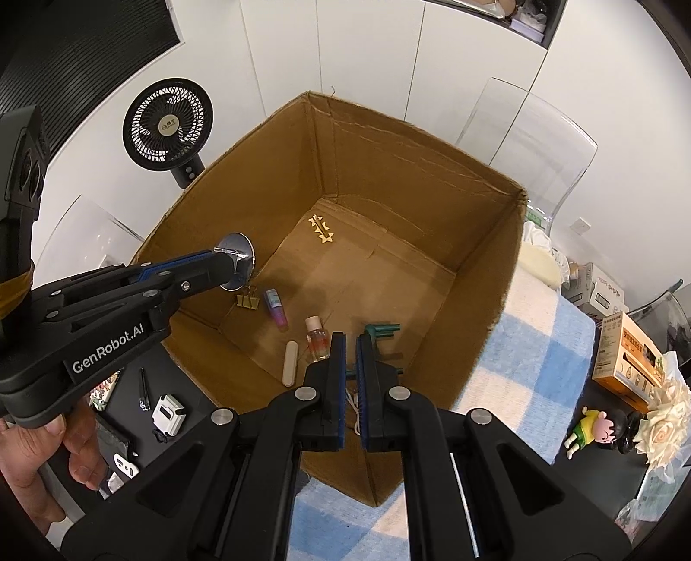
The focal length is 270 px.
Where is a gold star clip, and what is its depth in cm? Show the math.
Pixel: (322, 229)
Edges: (312, 215), (330, 242)
Size in the image = √((330 − 312)² + (242 − 215)²) = 32 px
Real size ≈ 5.4 cm
Depth = focal length × real size ÷ size in the image = 270 × 5.4 ÷ 32 = 45.6 cm
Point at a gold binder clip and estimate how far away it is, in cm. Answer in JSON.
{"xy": [248, 300], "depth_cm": 37.1}
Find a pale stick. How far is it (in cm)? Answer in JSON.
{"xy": [290, 363], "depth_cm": 33.8}
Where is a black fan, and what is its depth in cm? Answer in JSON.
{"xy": [167, 125], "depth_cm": 43.2}
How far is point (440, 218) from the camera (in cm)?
32.9
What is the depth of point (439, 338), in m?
0.28
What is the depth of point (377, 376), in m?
0.09
